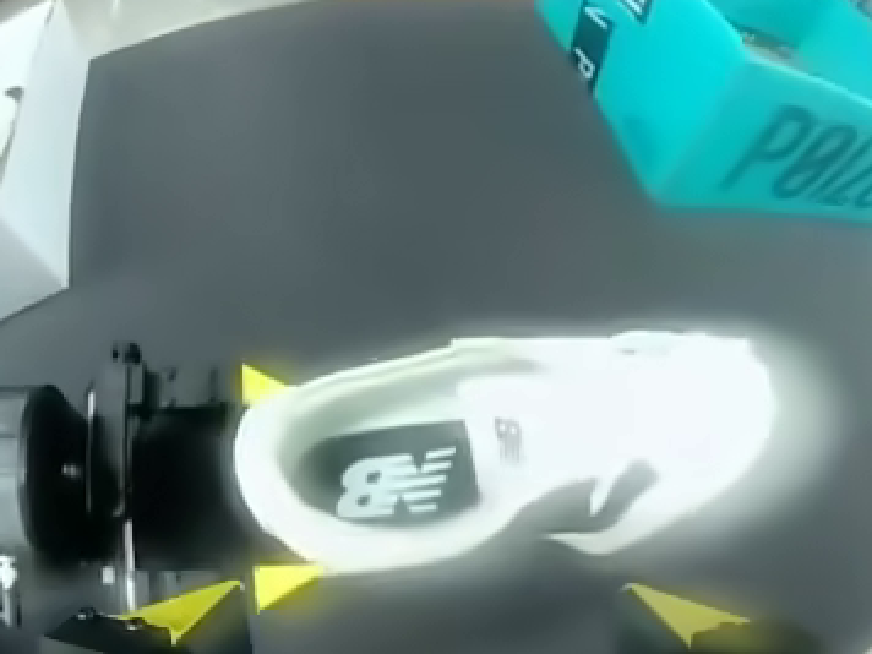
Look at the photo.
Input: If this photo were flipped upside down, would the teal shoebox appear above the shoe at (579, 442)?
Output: no
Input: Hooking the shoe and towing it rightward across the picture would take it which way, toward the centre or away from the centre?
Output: away from the centre
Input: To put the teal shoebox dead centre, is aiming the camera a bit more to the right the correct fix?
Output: yes
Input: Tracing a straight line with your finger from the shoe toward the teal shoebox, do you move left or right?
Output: right
